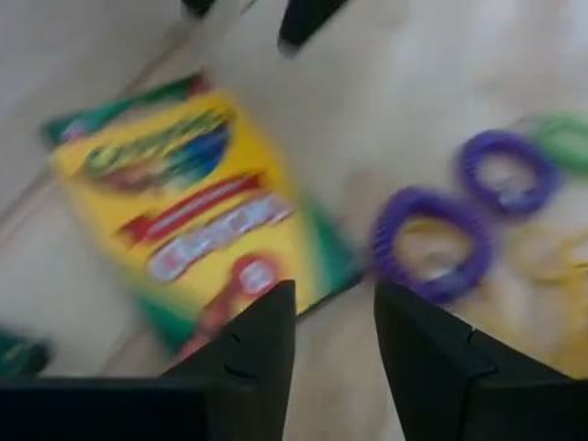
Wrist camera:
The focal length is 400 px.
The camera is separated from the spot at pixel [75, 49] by 17.8cm.
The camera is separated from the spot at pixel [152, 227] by 13.3cm.
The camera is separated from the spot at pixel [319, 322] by 13.9cm.
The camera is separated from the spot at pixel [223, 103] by 16.8cm.
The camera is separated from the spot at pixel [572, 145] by 20.5cm.
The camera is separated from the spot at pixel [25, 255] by 13.1cm.
